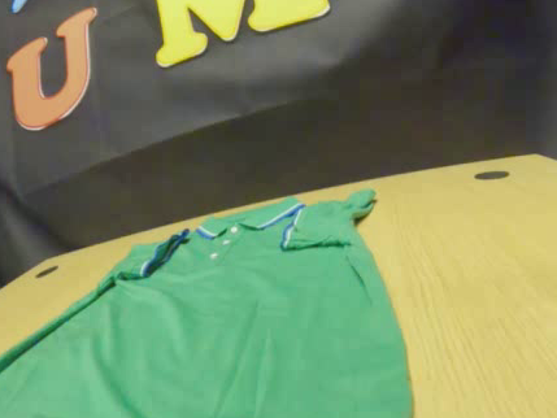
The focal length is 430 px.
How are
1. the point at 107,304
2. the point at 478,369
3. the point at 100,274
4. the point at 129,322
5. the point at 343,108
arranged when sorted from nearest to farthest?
the point at 478,369, the point at 129,322, the point at 107,304, the point at 100,274, the point at 343,108

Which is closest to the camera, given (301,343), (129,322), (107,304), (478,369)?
(478,369)

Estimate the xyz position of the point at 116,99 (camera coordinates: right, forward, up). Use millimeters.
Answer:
(-347, 812, 276)

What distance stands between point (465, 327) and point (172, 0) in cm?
85.3

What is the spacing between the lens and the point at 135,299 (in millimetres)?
425

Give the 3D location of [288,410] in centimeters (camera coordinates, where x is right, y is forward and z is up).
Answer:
(0.3, 19.1, -11.7)

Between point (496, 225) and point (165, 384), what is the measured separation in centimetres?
34.3

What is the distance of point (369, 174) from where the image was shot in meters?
0.751

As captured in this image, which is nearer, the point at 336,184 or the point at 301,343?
the point at 301,343

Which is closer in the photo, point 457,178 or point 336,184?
point 457,178

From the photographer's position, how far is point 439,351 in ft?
0.682

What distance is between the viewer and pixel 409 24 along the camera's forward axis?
632 mm

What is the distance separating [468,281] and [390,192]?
0.348 meters

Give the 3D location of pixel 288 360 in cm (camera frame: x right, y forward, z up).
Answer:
(0.5, 24.0, -10.5)

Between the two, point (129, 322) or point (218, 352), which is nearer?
point (218, 352)

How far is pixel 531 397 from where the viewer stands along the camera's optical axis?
0.485 feet

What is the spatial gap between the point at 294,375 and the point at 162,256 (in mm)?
386

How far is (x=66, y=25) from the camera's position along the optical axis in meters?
0.831

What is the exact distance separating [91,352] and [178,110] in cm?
58.1

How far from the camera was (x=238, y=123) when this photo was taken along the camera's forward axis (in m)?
0.752

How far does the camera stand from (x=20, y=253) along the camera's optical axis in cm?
95.0

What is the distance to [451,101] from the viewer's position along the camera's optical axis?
0.670 m

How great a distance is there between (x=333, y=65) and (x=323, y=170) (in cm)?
22.1
